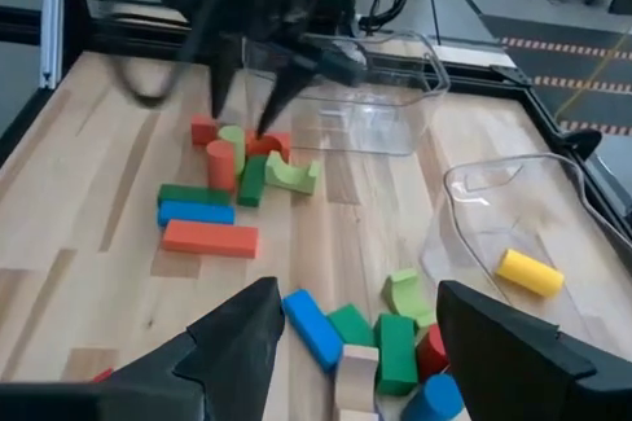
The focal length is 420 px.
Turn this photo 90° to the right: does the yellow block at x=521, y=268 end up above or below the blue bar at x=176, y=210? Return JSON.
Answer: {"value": "below"}
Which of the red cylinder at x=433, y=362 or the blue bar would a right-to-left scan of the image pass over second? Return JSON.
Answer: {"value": "the blue bar"}
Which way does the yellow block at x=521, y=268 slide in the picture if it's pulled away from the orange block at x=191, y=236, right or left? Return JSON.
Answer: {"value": "right"}
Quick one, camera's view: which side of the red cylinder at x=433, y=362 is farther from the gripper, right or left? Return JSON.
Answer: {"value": "right"}
